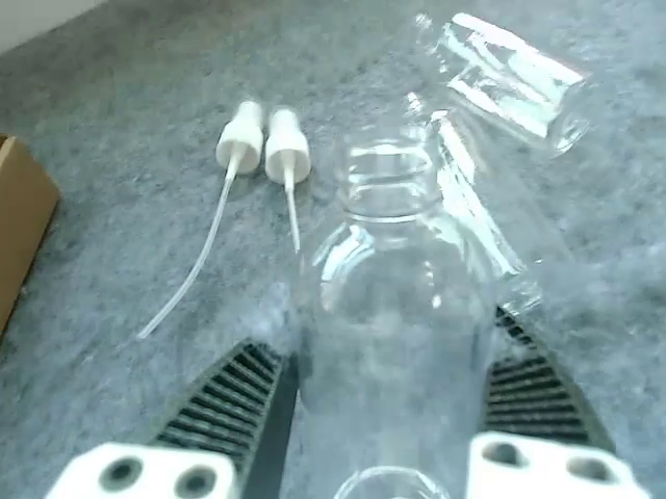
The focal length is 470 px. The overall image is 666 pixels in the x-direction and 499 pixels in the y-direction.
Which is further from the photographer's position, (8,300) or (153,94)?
(153,94)

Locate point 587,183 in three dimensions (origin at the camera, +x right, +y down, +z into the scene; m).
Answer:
(0.117, -0.030, 0.217)

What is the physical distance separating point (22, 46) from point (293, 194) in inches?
11.15

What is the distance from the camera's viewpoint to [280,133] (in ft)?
0.778

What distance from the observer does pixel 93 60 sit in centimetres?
33.5

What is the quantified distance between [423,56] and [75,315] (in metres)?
0.236

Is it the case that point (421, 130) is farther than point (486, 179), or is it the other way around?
point (421, 130)

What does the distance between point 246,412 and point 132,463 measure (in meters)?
0.023

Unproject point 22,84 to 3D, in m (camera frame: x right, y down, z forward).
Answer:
(-0.219, -0.116, 0.331)

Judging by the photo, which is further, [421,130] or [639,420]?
[421,130]

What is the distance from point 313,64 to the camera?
29.5cm

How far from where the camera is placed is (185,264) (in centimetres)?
22.4

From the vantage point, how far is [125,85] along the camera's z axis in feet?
1.026

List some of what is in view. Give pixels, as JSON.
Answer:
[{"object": "bottle", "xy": [394, 291]}]

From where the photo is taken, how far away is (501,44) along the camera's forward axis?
0.280 meters

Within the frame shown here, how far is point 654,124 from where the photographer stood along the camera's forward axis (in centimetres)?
23.0

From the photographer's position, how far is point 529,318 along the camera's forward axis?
185 millimetres

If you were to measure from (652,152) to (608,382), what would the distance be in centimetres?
11.9
